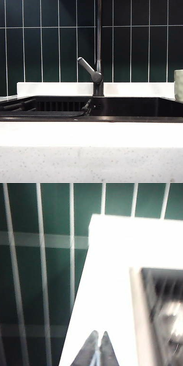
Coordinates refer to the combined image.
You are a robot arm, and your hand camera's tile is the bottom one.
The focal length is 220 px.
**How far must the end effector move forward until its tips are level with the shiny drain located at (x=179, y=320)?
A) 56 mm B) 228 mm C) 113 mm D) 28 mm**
B

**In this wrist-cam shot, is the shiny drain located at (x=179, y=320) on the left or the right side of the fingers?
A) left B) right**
B

